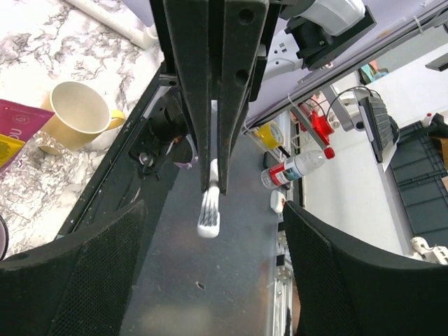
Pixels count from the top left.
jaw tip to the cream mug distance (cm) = 35.5
